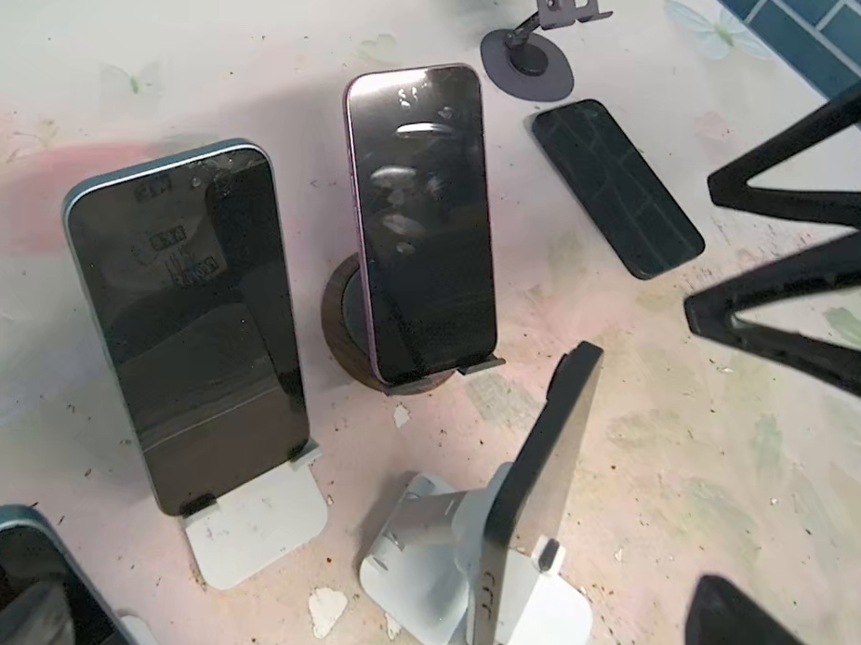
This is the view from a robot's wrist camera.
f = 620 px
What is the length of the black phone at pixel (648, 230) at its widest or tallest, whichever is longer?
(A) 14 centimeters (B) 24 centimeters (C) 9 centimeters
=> A
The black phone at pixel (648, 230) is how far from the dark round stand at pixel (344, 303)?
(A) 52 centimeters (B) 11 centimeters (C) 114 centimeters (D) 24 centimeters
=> D
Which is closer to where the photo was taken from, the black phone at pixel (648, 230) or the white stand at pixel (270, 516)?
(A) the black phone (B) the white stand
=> B
